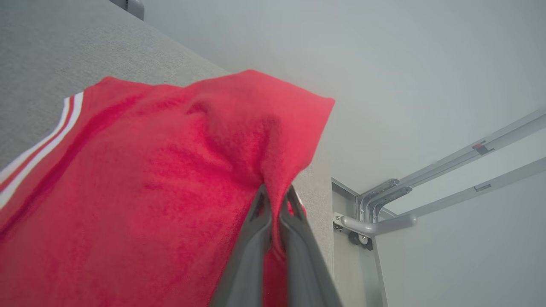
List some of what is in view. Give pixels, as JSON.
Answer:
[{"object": "cloth", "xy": [149, 183]}]

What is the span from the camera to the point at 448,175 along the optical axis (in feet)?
2.199

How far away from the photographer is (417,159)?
66.6 cm

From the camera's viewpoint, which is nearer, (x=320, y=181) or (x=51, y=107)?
(x=51, y=107)

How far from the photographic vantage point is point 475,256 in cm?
44.3

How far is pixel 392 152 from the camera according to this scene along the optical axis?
67.4 cm

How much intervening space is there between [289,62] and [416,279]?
0.663m

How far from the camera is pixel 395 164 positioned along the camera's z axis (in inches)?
27.67

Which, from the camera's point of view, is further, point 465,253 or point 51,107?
point 465,253

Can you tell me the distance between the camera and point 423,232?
0.581 meters

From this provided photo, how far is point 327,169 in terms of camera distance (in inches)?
14.29

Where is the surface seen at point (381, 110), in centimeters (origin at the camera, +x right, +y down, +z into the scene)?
(30.7, -16.7, 58.6)

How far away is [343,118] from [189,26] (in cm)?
48.7

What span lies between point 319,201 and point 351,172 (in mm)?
522

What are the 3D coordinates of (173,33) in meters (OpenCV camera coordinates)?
(-0.262, -0.365, 0.552)

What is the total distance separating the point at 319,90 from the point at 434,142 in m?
0.375

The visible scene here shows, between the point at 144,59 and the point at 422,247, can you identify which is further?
the point at 422,247

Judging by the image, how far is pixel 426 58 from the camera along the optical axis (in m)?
0.470
